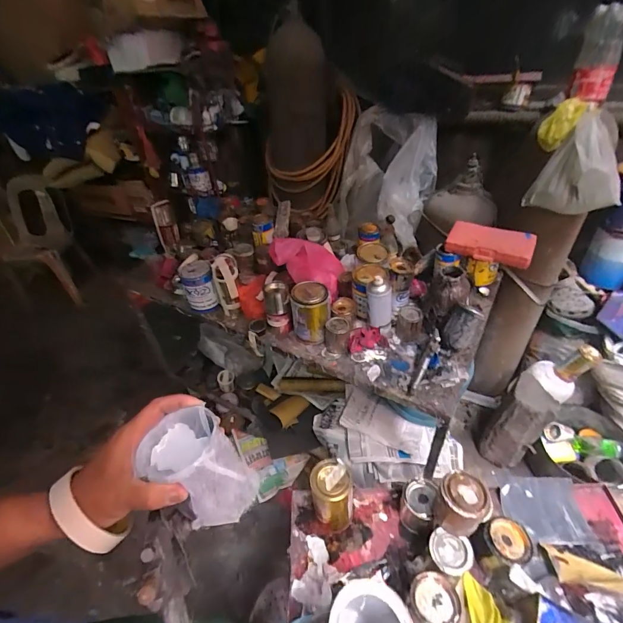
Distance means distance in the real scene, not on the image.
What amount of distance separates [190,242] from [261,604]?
48.01 inches

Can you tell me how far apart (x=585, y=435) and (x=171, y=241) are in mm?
1721

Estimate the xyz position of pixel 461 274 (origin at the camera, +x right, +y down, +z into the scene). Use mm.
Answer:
(374, -92, 899)

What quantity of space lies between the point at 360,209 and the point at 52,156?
1.762m

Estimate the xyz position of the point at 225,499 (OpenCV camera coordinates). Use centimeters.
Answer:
(-8.2, 18.0, 34.6)

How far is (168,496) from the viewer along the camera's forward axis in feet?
1.025

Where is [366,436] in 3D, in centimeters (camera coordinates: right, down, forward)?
(18.8, 42.9, 123.7)

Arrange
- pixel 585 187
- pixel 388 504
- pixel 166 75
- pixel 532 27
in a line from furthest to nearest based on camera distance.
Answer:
pixel 166 75, pixel 532 27, pixel 585 187, pixel 388 504

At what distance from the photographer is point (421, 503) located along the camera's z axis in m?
0.655

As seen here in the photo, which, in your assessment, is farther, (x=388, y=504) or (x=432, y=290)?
(x=432, y=290)

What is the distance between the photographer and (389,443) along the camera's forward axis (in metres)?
1.217

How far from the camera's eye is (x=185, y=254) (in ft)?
4.441

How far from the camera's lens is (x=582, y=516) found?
0.668 metres

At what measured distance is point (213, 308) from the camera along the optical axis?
1137 mm

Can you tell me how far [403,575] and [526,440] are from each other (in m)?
0.891

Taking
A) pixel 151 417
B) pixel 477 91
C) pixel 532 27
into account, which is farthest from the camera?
pixel 477 91

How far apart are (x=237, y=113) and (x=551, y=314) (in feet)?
5.518

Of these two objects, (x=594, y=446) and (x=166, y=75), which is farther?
(x=166, y=75)

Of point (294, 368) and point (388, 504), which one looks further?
point (294, 368)

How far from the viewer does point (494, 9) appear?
40.81 inches

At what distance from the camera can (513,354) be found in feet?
4.921

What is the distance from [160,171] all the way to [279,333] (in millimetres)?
1401

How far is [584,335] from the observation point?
4.305ft
